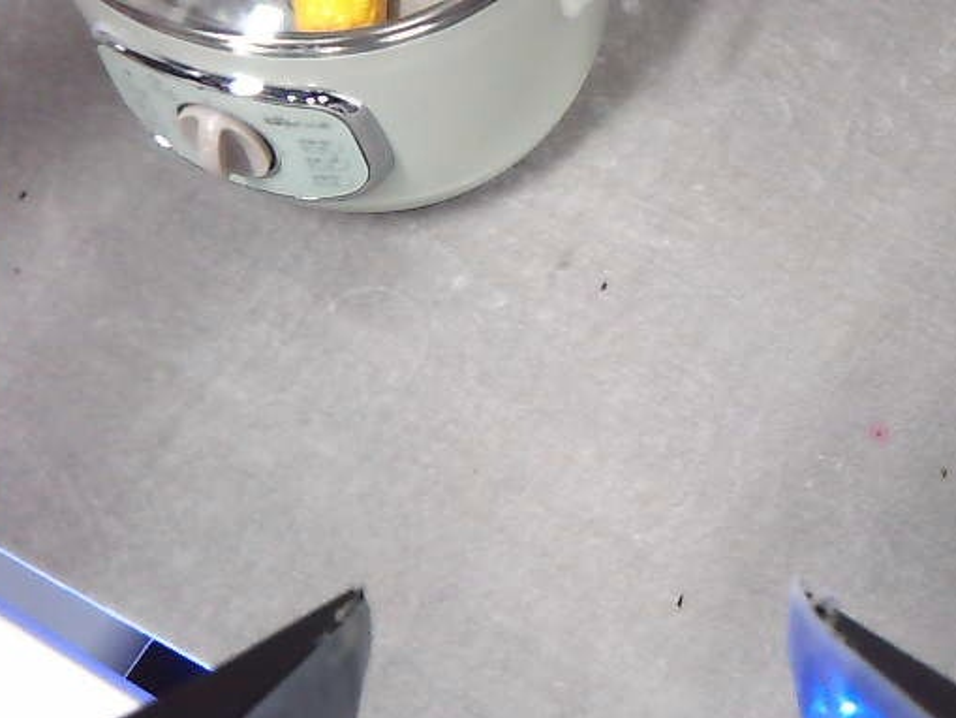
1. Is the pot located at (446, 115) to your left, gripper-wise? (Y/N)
Y
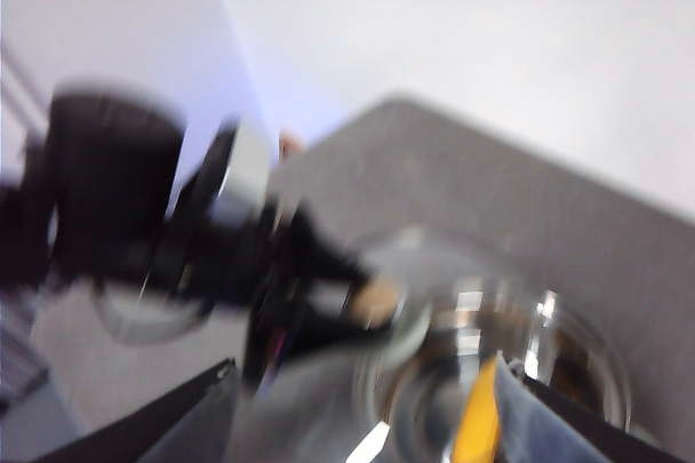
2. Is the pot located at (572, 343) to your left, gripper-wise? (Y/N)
N
